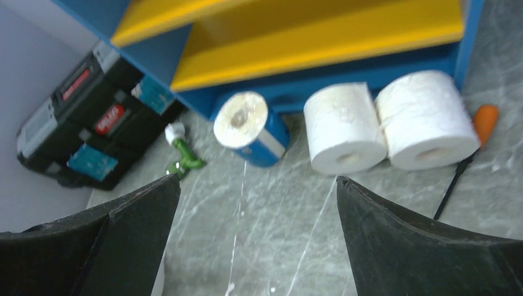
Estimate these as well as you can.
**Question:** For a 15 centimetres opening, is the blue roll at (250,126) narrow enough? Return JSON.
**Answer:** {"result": true}

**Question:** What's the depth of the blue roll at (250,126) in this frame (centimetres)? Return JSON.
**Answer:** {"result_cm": 45.1}

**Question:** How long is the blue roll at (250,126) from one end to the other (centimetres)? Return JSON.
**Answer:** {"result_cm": 14.3}

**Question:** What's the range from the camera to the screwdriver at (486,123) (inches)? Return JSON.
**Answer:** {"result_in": 14.4}

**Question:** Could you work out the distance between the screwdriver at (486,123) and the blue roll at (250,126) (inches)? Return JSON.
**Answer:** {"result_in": 13.5}

